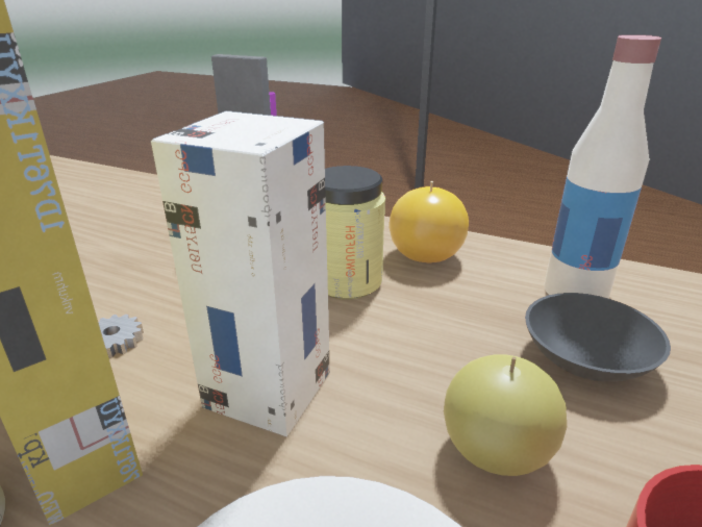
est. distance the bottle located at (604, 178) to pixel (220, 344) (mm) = 333
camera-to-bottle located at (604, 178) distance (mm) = 434
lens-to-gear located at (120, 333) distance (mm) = 439
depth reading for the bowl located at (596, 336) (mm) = 447
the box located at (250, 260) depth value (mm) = 293
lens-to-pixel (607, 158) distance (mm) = 428
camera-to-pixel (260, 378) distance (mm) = 337
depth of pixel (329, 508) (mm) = 294
